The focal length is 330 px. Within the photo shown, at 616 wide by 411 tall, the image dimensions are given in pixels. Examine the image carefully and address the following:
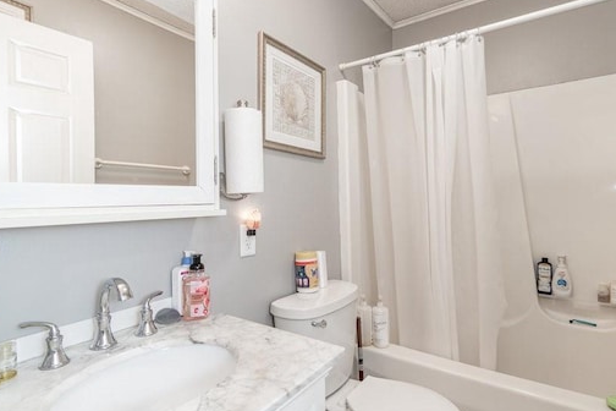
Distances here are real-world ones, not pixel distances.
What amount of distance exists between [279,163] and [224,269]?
50 centimetres

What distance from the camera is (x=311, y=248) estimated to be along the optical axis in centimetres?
157

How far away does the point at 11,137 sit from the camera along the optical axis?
669 mm

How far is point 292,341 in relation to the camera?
825 millimetres

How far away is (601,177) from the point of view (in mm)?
1747

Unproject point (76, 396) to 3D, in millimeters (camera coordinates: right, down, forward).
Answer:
(-465, 385, 679)

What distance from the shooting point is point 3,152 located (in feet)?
2.15

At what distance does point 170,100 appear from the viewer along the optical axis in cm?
97

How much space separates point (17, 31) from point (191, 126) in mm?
425

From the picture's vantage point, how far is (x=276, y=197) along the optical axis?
1389mm

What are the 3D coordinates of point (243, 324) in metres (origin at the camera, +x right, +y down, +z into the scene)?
(-0.19, 0.35, 0.96)

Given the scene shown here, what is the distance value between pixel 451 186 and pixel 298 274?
813 millimetres

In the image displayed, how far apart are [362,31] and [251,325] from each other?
1.85 meters

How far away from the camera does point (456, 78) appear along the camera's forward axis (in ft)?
4.86

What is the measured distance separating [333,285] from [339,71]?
115 cm

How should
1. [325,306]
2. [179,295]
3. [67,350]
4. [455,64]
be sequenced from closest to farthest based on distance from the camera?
[67,350] → [179,295] → [325,306] → [455,64]

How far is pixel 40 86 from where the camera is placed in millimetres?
719

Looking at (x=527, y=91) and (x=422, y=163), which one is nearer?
(x=422, y=163)

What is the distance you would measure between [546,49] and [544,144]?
570 mm

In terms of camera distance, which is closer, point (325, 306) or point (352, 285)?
point (325, 306)

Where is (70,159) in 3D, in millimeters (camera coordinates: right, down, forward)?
(-546, -106, 764)

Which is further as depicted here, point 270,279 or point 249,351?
point 270,279

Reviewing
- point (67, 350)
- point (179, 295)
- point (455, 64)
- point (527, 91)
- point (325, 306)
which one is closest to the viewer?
point (67, 350)
